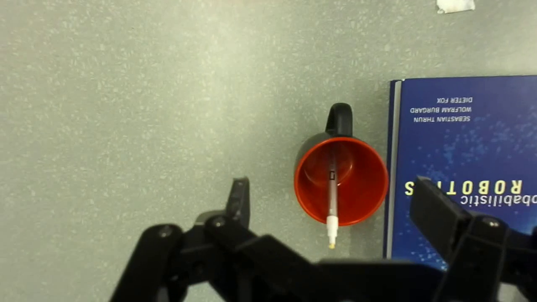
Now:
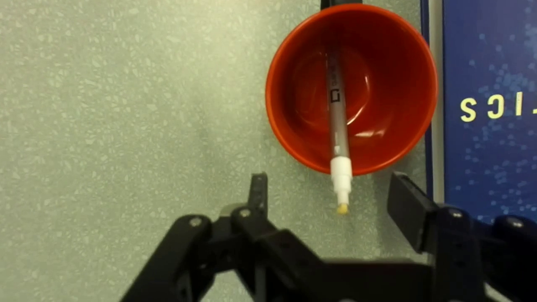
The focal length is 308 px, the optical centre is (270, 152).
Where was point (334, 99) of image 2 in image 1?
[331, 177]
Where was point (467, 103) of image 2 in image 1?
[409, 184]
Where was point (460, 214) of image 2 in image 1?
on the gripper
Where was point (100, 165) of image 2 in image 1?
[166, 194]
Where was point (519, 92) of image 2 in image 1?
[439, 181]
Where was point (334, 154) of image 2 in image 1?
[329, 213]
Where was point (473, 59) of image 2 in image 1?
[414, 160]
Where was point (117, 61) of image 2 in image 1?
[190, 128]
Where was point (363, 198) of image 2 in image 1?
[342, 232]
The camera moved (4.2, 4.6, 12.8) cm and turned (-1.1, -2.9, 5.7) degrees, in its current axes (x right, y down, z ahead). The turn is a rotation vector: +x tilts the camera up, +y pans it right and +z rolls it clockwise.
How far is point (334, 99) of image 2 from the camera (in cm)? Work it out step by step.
In image 1: (331, 177)
Lens distortion: small
Without the rotation = (331, 177) rotated by (1.1, 2.9, -5.7) degrees = (349, 164)
Shift in y = 164 - 99 = 65 px
Pixels from centre = 164 - 152 = 12 px
Depth = (focal length · move down - pixels from centre · move ahead) / shift = (308 · 4.6 - 12 · 12.8) / 65 = (1416.8 - 153.6) / 65 = 1263.2 / 65 = 19.4 cm
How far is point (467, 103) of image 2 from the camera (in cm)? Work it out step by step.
In image 1: (409, 184)
Lens distortion: small
Without the rotation = (409, 184) rotated by (1.1, 2.9, -5.7) degrees = (430, 164)
Shift in y = 164 - 103 = 61 px
Pixels from centre = 164 - 152 = 12 px
Depth = (focal length · move down - pixels from centre · move ahead) / shift = (308 · 4.6 - 12 · 12.8) / 61 = (1416.8 - 153.6) / 61 = 1263.2 / 61 = 20.7 cm
